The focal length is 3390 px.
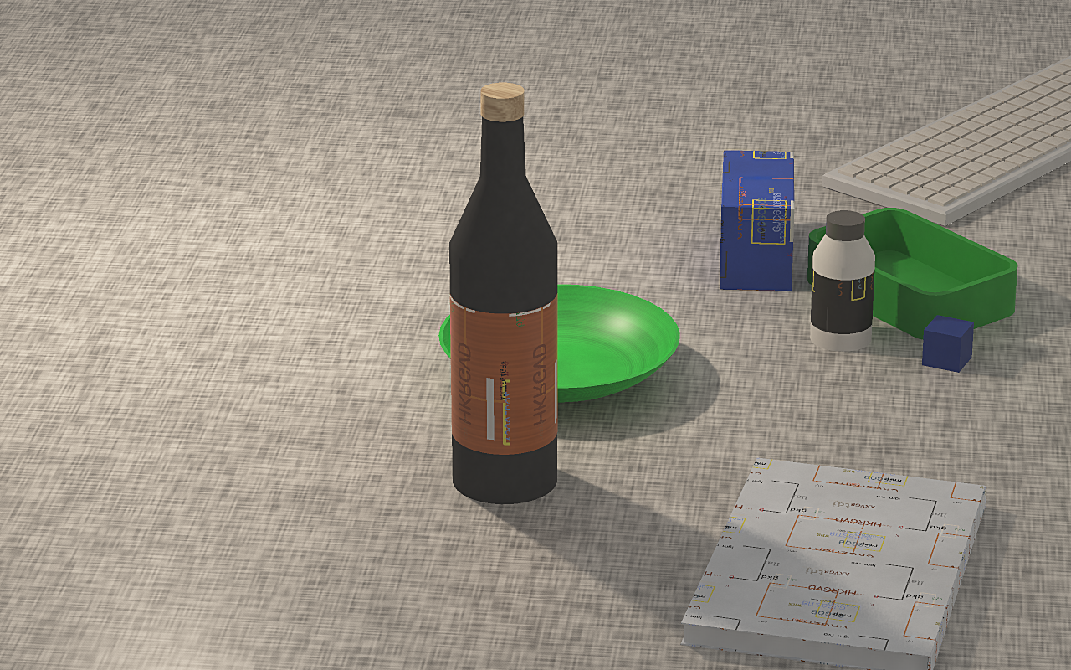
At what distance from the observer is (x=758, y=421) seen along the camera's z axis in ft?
8.313

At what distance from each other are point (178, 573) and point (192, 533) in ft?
0.188

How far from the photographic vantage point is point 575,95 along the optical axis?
123.35 inches

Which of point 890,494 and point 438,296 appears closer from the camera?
point 890,494

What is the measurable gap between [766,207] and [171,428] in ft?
1.712

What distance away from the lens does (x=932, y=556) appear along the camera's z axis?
2313 mm

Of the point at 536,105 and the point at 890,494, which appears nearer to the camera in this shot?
the point at 890,494

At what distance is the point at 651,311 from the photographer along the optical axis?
2636 millimetres

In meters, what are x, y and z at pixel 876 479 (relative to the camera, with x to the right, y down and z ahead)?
(0.243, 0.103, 2.414)

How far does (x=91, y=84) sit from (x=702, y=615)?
3.738ft

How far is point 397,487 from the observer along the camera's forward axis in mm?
2440

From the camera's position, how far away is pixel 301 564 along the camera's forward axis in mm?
2340

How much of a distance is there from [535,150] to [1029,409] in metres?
0.633

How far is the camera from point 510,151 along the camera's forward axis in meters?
2.326

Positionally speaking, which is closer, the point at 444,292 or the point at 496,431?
the point at 496,431

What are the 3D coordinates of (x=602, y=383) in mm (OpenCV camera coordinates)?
(49, 36, 2515)

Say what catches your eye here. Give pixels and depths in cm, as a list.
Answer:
- cube (947, 343): 260.2 cm
- tray (930, 273): 276.7 cm

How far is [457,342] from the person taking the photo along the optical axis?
2.383 meters
